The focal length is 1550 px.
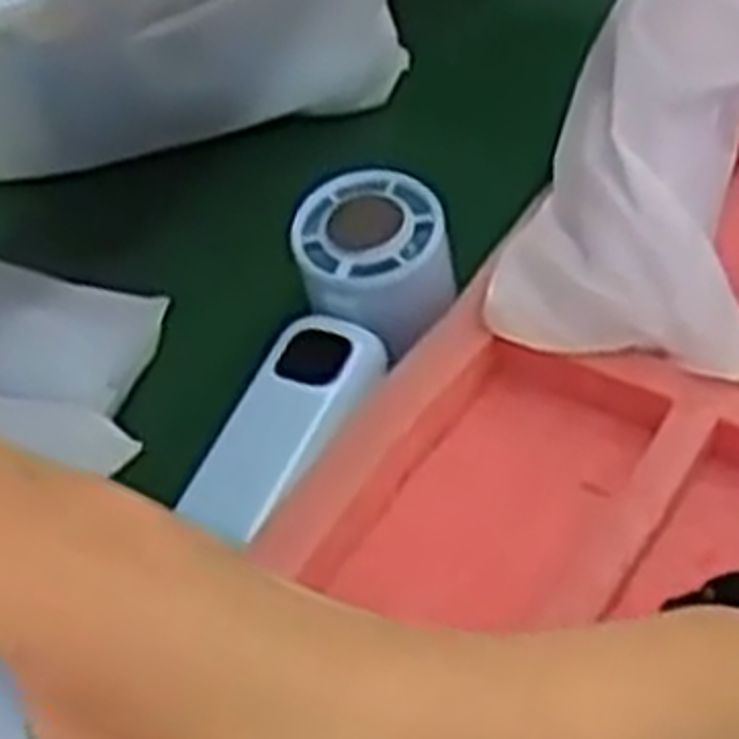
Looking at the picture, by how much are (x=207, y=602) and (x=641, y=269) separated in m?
0.31

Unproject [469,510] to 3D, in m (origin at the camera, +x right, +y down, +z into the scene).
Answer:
(0.032, 0.045, 0.492)

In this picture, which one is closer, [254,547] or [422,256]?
[254,547]

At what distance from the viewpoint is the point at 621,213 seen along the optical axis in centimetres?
53.5

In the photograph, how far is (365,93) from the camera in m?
0.68

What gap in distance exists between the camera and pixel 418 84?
0.87 m

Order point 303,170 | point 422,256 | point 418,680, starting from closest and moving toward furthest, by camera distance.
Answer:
1. point 418,680
2. point 422,256
3. point 303,170

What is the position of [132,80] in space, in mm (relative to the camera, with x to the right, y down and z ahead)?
(-94, -114, 631)

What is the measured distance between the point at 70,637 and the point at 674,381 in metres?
0.31

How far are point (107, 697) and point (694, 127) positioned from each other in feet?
1.25

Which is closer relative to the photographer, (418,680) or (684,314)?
(418,680)

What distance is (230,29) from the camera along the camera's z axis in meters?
0.65

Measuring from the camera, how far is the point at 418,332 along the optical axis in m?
0.55

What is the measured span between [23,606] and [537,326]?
0.31m

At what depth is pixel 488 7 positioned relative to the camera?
0.83m

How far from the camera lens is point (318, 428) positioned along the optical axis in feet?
1.68

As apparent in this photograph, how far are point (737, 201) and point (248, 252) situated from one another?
9.15 inches

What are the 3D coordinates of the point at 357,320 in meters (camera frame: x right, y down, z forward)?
(-0.004, -0.017, 0.540)

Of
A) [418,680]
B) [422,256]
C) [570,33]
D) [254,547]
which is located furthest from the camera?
[570,33]

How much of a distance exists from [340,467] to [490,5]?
0.41 metres

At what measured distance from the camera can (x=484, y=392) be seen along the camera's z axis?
20.85 inches

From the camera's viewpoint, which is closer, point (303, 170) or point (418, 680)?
point (418, 680)

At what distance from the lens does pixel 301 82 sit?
664 millimetres
